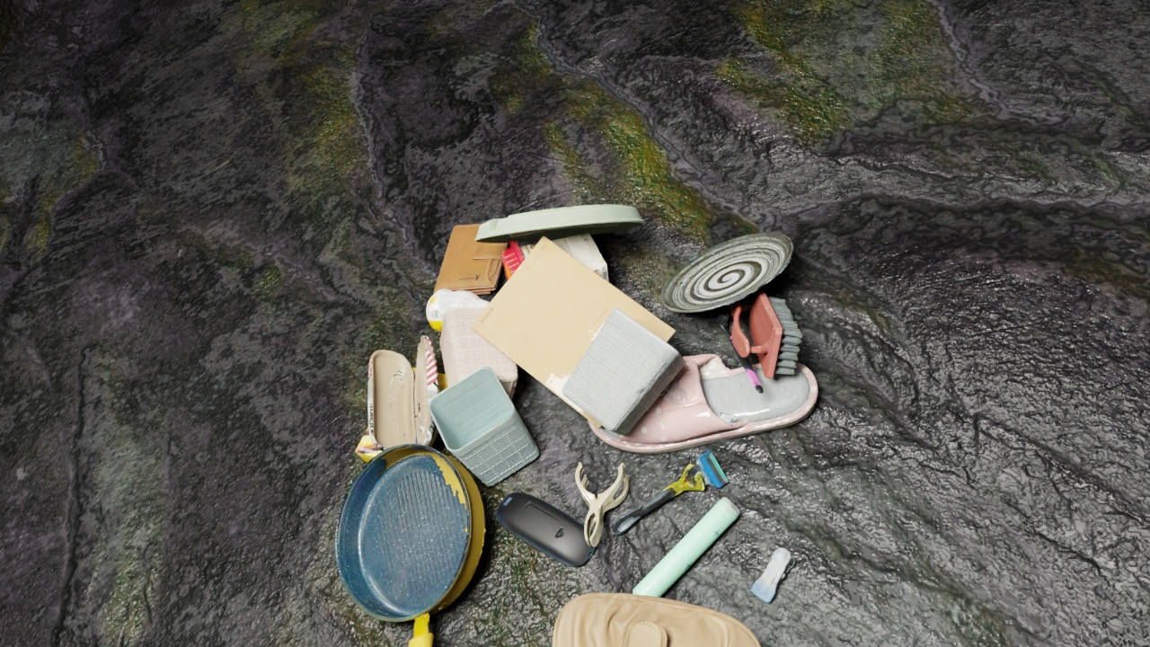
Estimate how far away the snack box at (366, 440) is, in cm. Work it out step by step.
Endpoints: (358, 456), (442, 373)
Physical size ~ 15.8 cm
Apparent size = sqrt((442 - 358)**2 + (456 - 373)**2) = 118 px
Focal length ~ 820 px
Distance from the camera = focal length * physical size / apparent size = 820 * 15.8 / 118 = 109.8 cm
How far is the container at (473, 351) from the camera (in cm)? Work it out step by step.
Endpoints: (448, 310), (510, 396)
Physical size ~ 13.7 cm
Apparent size = sqrt((510 - 448)**2 + (396 - 310)**2) = 106 px
Distance from the camera = focal length * physical size / apparent size = 820 * 13.7 / 106 = 106.0 cm
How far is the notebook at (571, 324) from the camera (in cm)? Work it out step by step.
Endpoints: (505, 283), (655, 400)
Physical size ~ 23.4 cm
Apparent size = sqrt((655 - 505)**2 + (400 - 283)**2) = 190 px
Distance from the camera = focal length * physical size / apparent size = 820 * 23.4 / 190 = 101.0 cm
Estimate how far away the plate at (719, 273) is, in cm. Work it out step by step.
Endpoints: (664, 305), (791, 241)
Physical size ~ 18.1 cm
Apparent size = sqrt((791 - 664)**2 + (305 - 241)**2) = 142 px
Distance from the camera = focal length * physical size / apparent size = 820 * 18.1 / 142 = 104.5 cm
